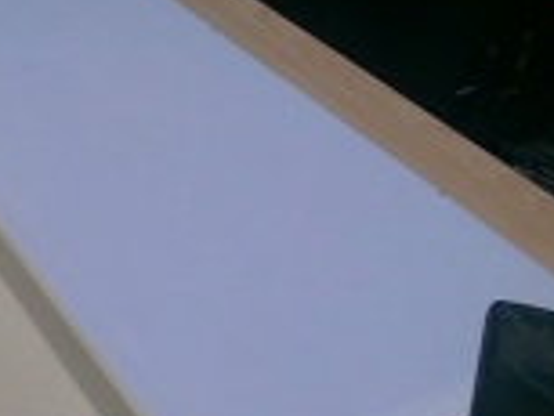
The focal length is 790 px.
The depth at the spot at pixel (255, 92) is 501 millimeters.
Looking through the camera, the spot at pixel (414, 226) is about 424 millimeters away.
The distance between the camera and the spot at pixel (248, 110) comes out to 479 millimeters.
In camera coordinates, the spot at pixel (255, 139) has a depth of 454 millimeters.
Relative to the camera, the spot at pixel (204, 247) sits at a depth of 365 millimeters.
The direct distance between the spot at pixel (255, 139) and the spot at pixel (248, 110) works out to 33 millimeters.
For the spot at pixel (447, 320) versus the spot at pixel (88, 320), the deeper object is the spot at pixel (447, 320).
